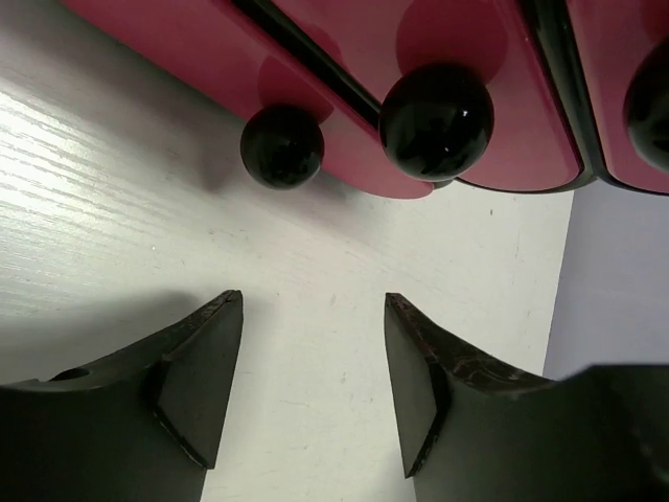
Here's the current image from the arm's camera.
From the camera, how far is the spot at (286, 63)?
11.5 cm.
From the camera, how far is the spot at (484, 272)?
42.6 cm.
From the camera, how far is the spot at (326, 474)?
25.5 cm.
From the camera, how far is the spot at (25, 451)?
4.9 cm.
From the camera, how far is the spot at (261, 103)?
14.3 cm.
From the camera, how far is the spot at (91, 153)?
13.5 cm.
